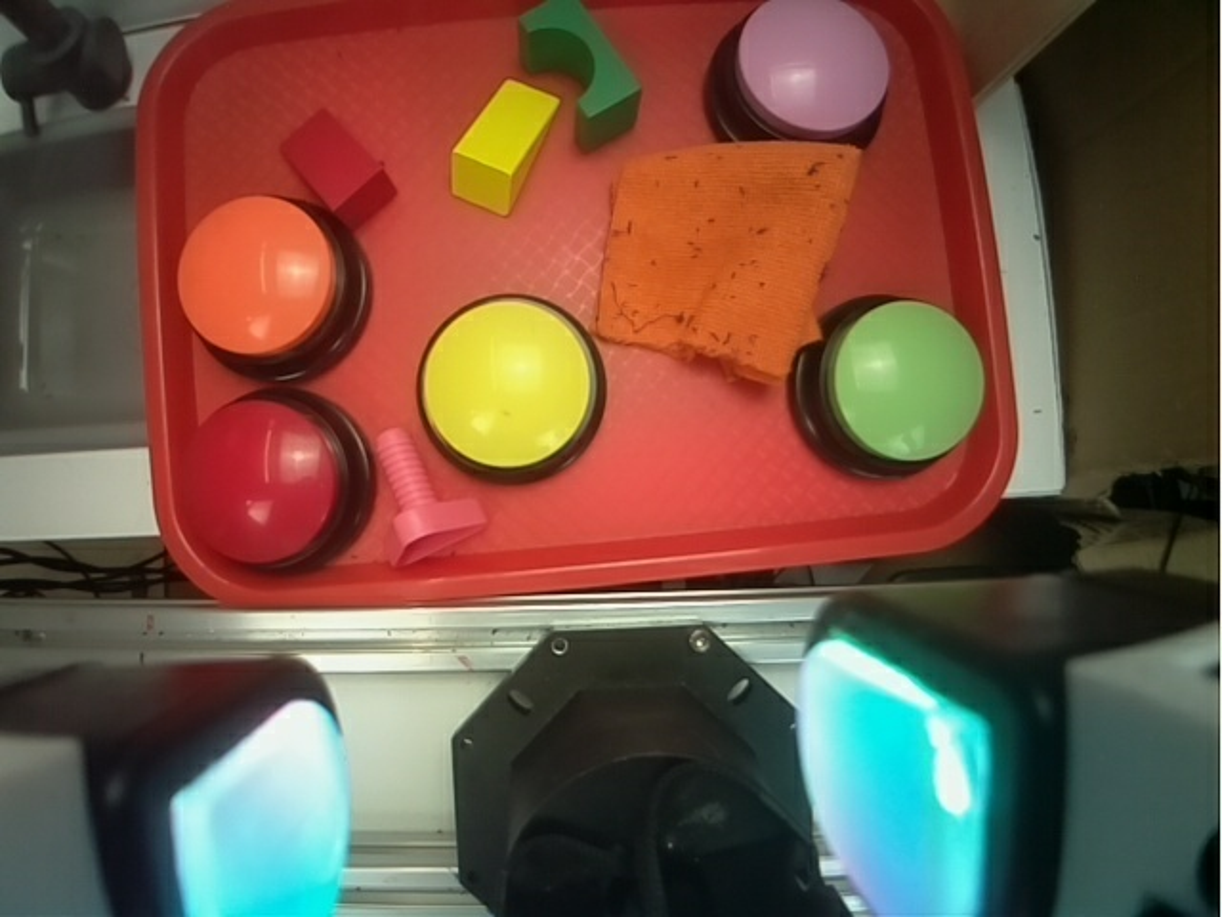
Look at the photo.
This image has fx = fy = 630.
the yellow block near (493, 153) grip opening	1.2 inches
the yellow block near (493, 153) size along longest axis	2.3 inches
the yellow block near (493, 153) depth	10.8 inches
